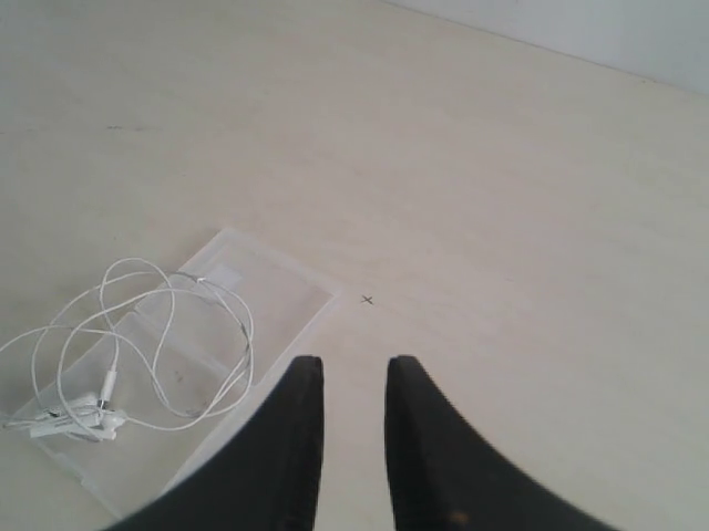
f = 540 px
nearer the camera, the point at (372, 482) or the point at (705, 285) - the point at (372, 482)
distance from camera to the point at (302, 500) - 0.085m
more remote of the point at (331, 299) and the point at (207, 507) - the point at (331, 299)
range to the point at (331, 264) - 0.415m
